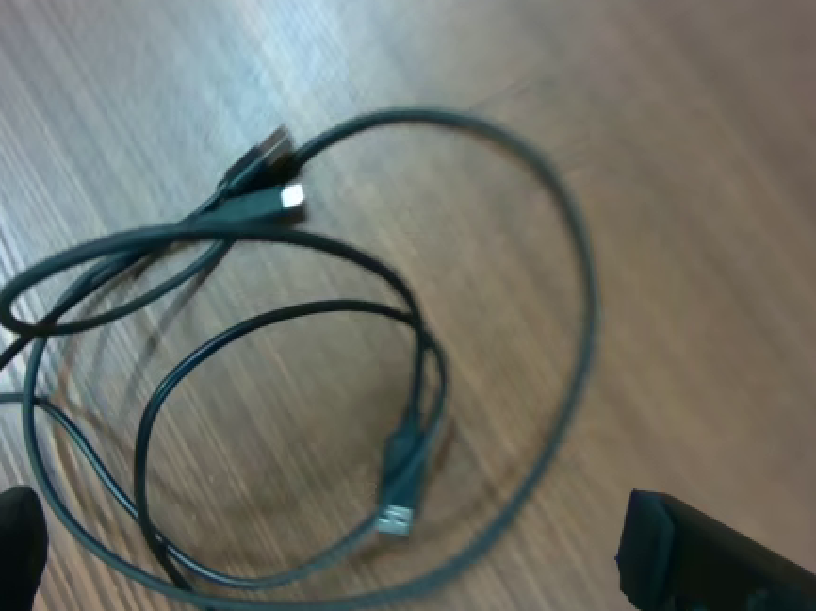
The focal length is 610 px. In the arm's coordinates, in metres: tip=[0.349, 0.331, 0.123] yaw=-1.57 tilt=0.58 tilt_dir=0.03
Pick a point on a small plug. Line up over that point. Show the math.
Small plug: pixel (400, 489)
Where the gripper would land: (350, 447)
Offset right in the image ≈ 0.018 m
Offset up in the image ≈ -0.014 m
Image right, in the arm's axes = (cos(yaw), sin(yaw)) = (cos(-1.57), sin(-1.57)) = (0.001, -1.000)
Image up, in the arm's axes = (-sin(yaw), cos(yaw)) = (1.000, 0.001)
Move = offset right × image right + offset up × image up = 0.018 × (0.001, -1.000) + (-0.014) × (1.000, 0.001) = (-0.014, -0.018) m
New position = tip + move = (0.349, 0.331) + (-0.014, -0.018) = (0.335, 0.313) m
Distance to move = √((-0.014)² + (-0.018)²) = 0.023 m
Lined up already (within 0.02 m)? 0.023 ≥ 0.02, so no
